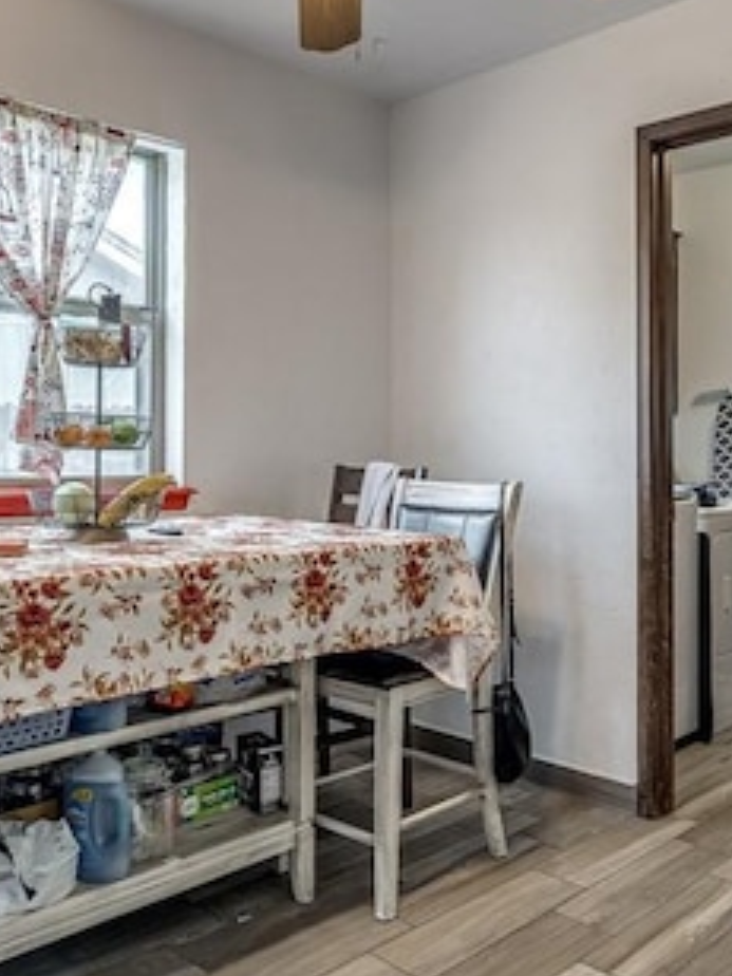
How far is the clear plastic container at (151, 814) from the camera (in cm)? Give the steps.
Edge pixels: (144, 751), (155, 859)
Actual size ~ 25.0 cm
Apparent size = sqrt((155 - 144)**2 + (859 - 751)**2) = 109 px
Focal length ~ 970 px
Distance from the camera = focal length * actual size / apparent size = 970 * 25.0 / 109 = 222.5 cm
